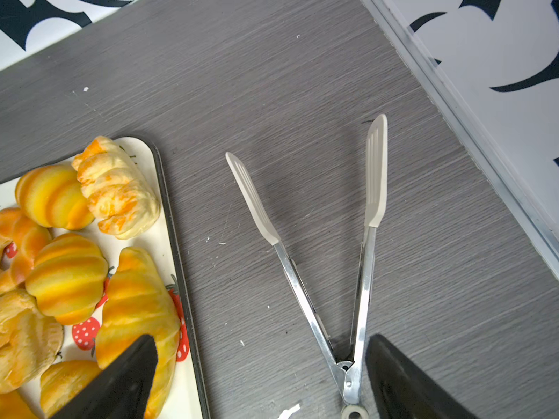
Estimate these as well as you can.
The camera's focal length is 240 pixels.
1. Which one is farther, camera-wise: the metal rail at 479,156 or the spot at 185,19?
the spot at 185,19
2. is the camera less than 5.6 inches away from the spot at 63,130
no
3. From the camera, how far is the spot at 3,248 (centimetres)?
26.7 centimetres
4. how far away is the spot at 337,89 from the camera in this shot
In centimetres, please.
29.5 centimetres
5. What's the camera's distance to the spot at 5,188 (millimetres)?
279 millimetres
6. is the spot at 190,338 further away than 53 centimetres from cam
no
